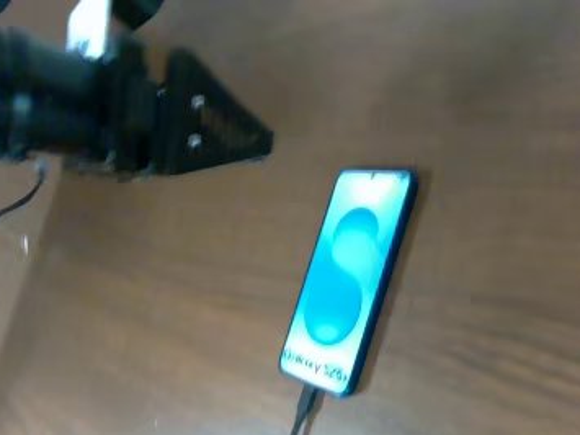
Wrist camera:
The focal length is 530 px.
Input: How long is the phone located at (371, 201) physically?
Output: 0.158 metres
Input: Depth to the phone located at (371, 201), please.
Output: 0.377 metres
